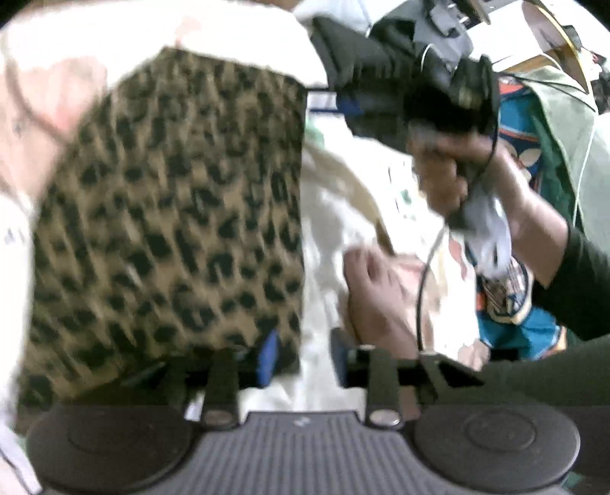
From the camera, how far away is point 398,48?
0.484 meters

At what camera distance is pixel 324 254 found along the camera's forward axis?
291 millimetres

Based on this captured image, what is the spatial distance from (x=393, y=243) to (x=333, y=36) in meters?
0.352

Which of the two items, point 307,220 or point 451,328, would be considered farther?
point 451,328

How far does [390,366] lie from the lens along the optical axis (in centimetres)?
8.7

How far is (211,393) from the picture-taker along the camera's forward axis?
6.9 centimetres

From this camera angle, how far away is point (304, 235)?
0.922 ft

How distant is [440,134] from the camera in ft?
0.634

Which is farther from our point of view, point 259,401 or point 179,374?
point 259,401

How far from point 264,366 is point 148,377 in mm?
42

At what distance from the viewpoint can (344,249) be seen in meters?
0.312

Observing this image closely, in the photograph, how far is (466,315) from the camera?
0.478 m

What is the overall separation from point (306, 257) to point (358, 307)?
0.077 metres

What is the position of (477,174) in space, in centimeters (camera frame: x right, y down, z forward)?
(15.2, -8.1, 20.2)

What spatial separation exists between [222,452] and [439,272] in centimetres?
45.8

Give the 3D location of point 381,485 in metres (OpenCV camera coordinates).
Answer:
(0.013, 0.038, 0.036)

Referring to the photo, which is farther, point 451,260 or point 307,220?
point 451,260

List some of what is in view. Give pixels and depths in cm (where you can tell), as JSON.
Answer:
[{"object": "white bedding", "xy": [328, 229], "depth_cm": 30.3}, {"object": "teal printed cloth", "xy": [522, 335]}]
